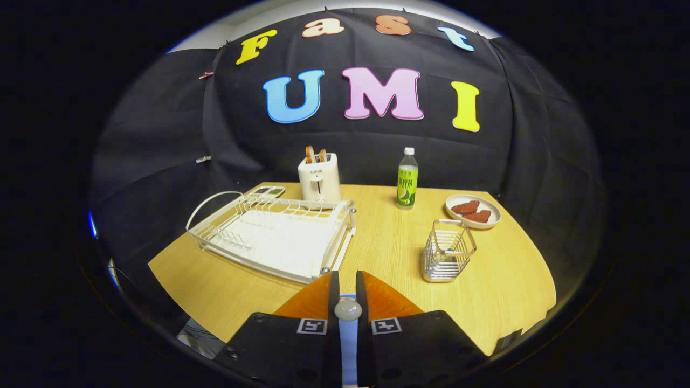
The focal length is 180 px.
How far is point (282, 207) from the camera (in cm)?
58.4
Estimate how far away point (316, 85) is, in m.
0.611
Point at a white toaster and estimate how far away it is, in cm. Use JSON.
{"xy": [319, 178], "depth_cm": 48.8}
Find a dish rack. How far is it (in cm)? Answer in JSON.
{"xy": [278, 235], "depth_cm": 43.5}
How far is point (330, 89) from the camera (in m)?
0.617
